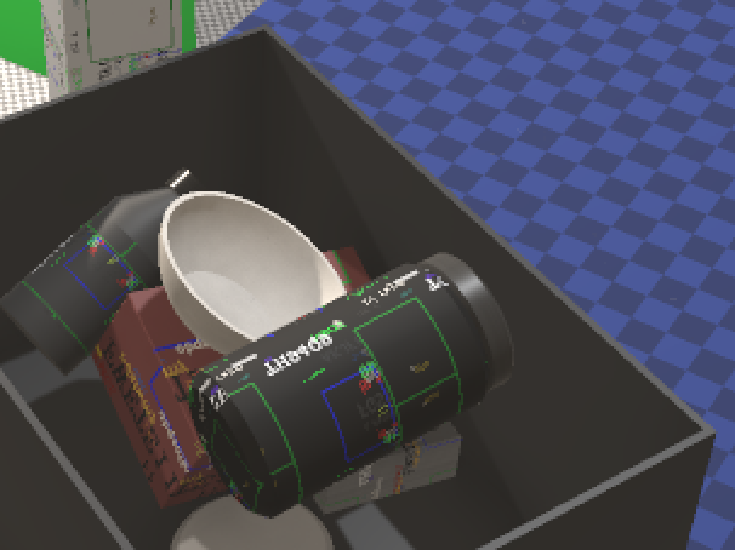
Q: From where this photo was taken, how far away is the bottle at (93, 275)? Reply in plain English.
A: By my estimate, the bottle at (93, 275) is 957 mm from the camera.
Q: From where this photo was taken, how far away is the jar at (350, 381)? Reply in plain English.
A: By my estimate, the jar at (350, 381) is 806 mm from the camera.
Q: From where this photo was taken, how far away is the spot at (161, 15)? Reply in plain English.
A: By my estimate, the spot at (161, 15) is 1059 mm from the camera.
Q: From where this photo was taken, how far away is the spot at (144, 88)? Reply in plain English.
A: By my estimate, the spot at (144, 88) is 1013 mm from the camera.
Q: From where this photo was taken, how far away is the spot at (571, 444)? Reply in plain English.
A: By my estimate, the spot at (571, 444) is 924 mm from the camera.
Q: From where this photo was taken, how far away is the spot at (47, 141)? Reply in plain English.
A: By my estimate, the spot at (47, 141) is 994 mm from the camera.
